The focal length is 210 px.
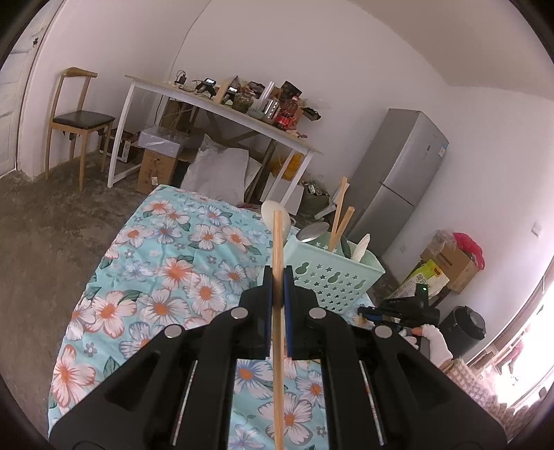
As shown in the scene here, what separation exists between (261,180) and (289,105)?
0.735 m

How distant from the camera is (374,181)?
2.022m

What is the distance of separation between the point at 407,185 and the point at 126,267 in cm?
232.1

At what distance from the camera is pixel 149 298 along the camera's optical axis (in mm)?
213

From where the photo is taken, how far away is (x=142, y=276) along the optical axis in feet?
0.800

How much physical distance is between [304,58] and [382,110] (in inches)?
43.80

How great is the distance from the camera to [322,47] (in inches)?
69.15

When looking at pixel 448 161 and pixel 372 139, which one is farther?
pixel 372 139

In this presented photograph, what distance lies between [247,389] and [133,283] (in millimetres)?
195

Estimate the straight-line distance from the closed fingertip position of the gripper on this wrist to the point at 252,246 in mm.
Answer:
310

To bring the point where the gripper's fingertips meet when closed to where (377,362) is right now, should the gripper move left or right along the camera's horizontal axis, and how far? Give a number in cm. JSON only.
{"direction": "right", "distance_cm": 3.3}

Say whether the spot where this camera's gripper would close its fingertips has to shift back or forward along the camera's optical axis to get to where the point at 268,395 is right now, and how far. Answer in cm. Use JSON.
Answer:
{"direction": "forward", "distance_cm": 5.8}

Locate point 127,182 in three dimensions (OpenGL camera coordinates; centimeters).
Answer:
(-108.4, 27.3, -123.1)

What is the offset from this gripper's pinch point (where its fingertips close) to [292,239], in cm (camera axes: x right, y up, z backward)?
(1.8, 1.0, -14.4)

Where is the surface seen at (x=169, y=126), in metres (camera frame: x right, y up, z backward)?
(-0.950, 0.814, -1.544)

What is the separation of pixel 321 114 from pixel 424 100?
62.15 inches

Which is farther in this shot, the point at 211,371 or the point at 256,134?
the point at 256,134

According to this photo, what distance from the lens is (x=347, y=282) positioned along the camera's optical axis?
1.053ft

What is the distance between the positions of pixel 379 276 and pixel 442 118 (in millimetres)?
2979

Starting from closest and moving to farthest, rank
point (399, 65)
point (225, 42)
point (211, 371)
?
point (211, 371), point (225, 42), point (399, 65)

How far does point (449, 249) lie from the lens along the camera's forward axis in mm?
1280

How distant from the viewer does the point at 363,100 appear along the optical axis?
2.062 m

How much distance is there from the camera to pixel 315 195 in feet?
7.171

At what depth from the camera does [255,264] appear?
1.299 ft

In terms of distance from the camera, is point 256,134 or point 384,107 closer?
point 256,134

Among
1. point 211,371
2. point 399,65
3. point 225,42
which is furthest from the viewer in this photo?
point 399,65

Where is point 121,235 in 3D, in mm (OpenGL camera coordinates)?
(-270, -26, -291)
